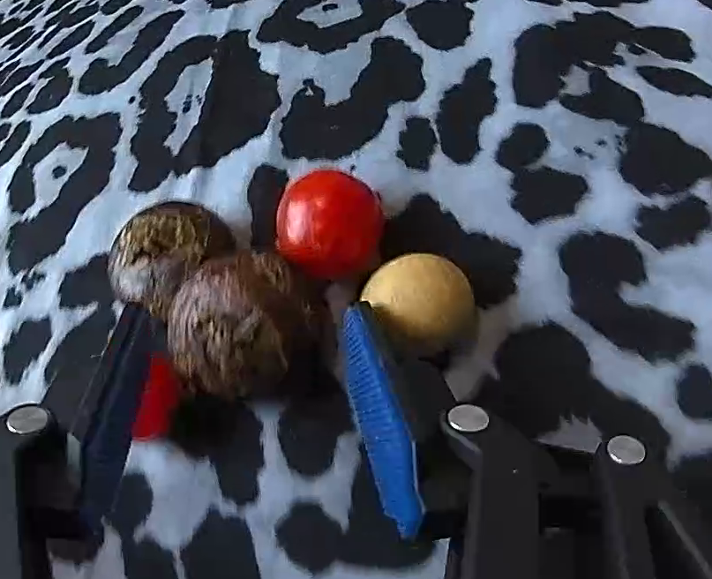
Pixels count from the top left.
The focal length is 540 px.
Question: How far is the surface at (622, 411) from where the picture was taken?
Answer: approx. 11.7 centimetres

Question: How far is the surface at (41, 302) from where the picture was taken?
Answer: approx. 18.2 centimetres

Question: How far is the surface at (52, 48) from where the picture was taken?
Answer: approx. 26.2 centimetres

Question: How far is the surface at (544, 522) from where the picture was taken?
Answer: approx. 7.7 centimetres

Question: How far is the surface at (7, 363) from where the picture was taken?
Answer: approx. 17.5 centimetres

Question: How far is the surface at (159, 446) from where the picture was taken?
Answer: approx. 14.8 centimetres

